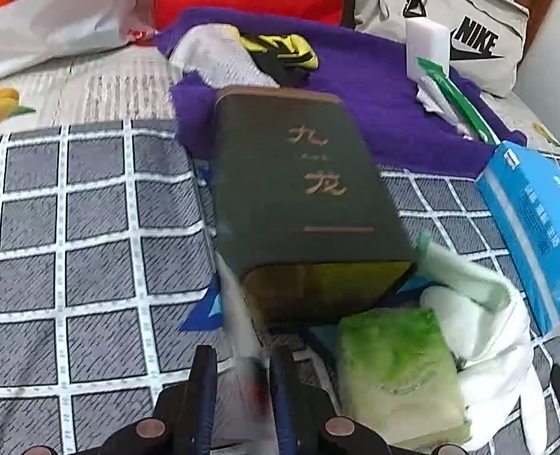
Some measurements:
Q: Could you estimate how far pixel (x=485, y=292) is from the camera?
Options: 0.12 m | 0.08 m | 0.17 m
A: 0.17 m
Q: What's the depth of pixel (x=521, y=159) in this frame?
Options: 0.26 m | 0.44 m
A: 0.26 m
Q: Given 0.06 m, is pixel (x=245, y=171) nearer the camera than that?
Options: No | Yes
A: No
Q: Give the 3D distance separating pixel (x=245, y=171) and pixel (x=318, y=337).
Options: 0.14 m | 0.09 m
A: 0.09 m
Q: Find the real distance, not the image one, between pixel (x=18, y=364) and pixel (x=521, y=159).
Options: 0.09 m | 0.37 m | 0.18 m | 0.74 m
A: 0.37 m
